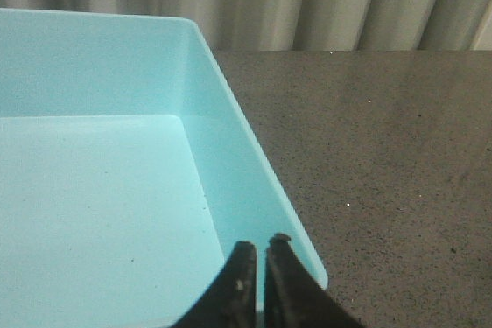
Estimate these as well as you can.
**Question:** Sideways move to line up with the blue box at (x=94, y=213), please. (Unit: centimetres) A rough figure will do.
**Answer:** 12 centimetres to the left

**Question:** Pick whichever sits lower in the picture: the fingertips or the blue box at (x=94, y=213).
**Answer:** the fingertips

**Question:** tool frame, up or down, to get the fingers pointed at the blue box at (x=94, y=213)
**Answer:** down

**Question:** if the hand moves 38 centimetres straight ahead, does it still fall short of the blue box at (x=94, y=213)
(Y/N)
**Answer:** N

